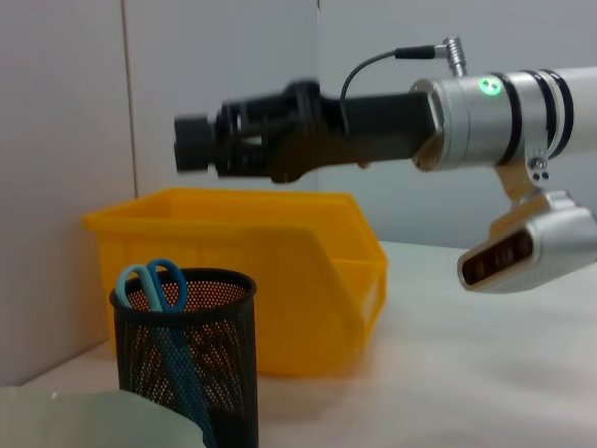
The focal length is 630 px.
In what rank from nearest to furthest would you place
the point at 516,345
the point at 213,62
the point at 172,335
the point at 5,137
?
the point at 172,335 → the point at 5,137 → the point at 516,345 → the point at 213,62

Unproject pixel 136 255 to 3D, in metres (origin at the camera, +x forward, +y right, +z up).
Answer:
(0.473, -0.123, -0.024)

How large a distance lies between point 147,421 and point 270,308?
154 millimetres

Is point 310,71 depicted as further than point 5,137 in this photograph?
Yes

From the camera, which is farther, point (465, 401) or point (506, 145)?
point (465, 401)

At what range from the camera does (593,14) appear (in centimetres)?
79.3

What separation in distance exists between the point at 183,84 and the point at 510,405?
15.94 inches

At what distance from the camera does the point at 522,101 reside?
1.198 feet

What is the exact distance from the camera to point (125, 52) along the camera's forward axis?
532 millimetres

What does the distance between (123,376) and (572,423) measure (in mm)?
284

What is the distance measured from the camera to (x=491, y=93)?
1.200 feet

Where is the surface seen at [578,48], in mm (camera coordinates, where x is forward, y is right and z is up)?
(805, 353, 221)

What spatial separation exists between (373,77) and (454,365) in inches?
19.40

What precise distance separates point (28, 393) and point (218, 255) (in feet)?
0.523

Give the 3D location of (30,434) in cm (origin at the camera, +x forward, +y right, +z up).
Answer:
(33.0, -14.1, -11.1)

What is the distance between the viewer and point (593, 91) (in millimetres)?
373

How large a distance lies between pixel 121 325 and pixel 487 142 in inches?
9.05

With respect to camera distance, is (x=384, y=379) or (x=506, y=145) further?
(x=384, y=379)

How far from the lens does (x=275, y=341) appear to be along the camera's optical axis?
0.464 metres

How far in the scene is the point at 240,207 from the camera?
0.577m

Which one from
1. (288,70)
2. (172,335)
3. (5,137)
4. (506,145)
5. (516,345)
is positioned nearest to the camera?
(172,335)

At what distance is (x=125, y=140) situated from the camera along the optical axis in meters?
0.543

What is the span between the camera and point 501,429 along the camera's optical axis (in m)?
0.403
